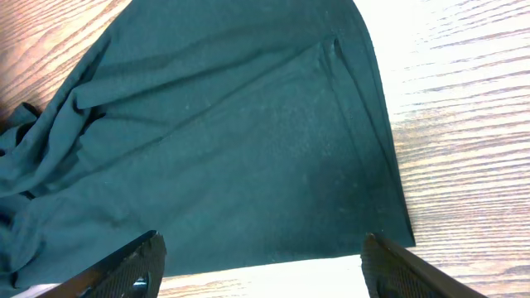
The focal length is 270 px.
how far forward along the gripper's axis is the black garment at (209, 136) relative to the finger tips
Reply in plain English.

The black garment: 0.164 m.

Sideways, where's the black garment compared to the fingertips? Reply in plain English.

0.052 m to the left, approximately.

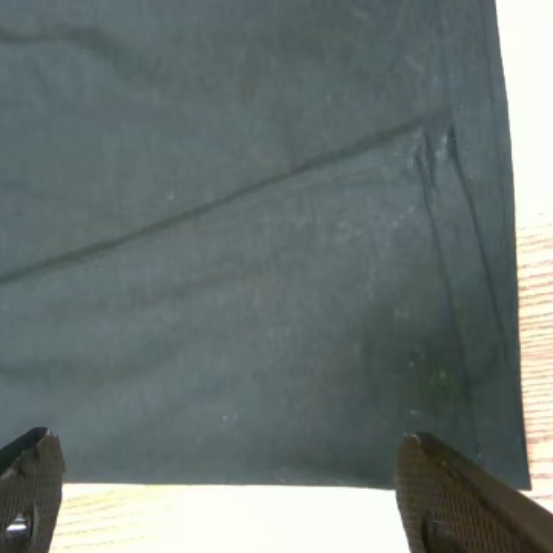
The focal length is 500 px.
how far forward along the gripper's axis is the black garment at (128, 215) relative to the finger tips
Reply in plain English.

The black garment: 0.204 m.

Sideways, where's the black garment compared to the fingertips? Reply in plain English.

0.059 m to the left, approximately.

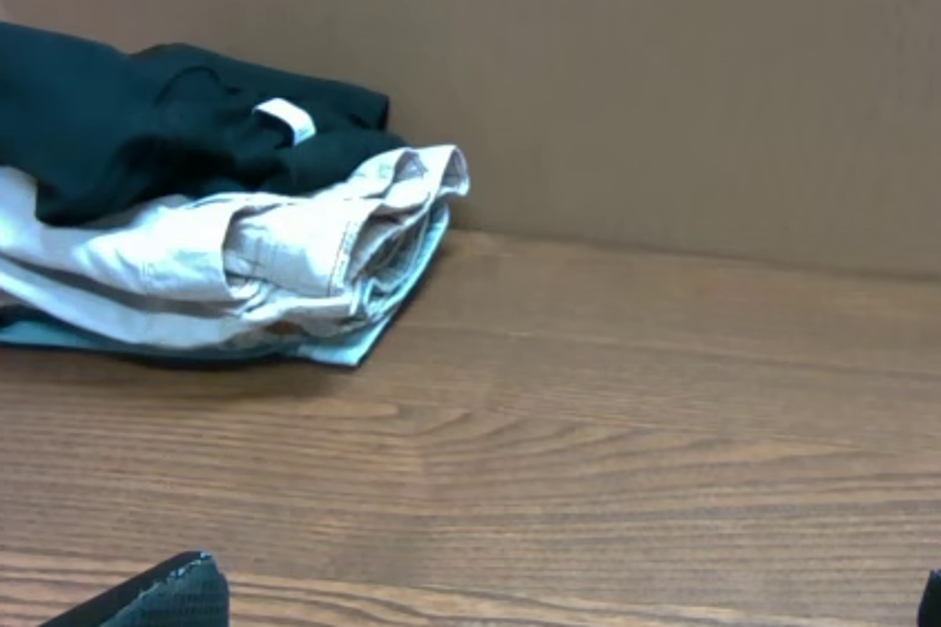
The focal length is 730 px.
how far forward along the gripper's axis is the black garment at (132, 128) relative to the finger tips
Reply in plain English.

The black garment at (132, 128): 0.296 m.

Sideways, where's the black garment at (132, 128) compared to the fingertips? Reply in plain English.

0.222 m to the left, approximately.

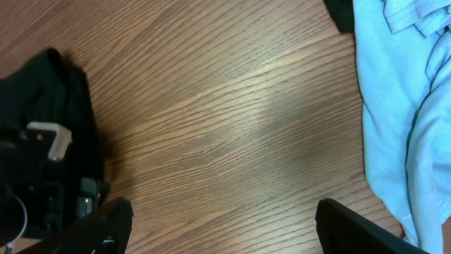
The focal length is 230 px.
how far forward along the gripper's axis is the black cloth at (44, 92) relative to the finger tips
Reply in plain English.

The black cloth at (44, 92): 0.268 m.

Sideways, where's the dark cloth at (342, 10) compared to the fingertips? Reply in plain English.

0.126 m to the right, approximately.

